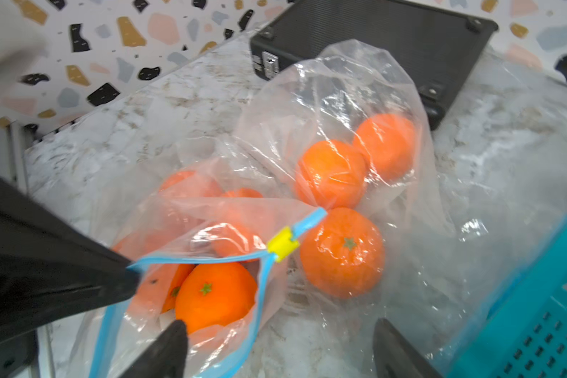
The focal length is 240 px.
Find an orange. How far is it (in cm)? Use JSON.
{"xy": [341, 247], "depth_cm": 19.9}
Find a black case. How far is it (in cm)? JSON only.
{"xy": [432, 39], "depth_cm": 33.1}
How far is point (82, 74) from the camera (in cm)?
45.9
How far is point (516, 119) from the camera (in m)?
0.327
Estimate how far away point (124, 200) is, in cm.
33.3
